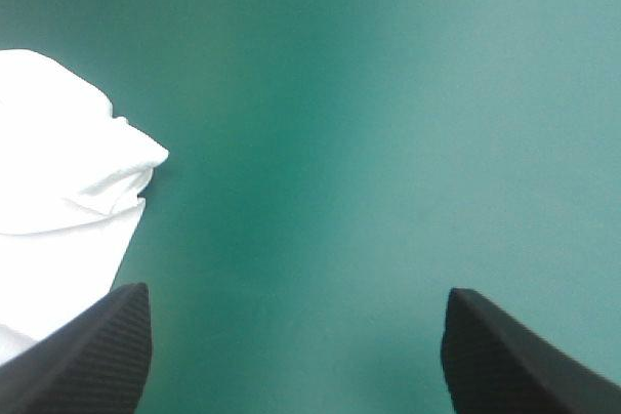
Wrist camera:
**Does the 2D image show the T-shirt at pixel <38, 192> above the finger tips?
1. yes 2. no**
1

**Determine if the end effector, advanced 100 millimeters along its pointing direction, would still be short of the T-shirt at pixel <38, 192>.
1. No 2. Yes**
2

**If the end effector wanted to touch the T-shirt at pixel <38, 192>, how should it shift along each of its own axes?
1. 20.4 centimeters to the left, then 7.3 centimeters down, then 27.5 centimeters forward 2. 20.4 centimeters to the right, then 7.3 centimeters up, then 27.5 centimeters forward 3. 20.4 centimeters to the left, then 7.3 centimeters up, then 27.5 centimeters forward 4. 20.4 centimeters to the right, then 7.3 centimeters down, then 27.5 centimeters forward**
1

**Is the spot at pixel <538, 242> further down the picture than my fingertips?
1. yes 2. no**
2

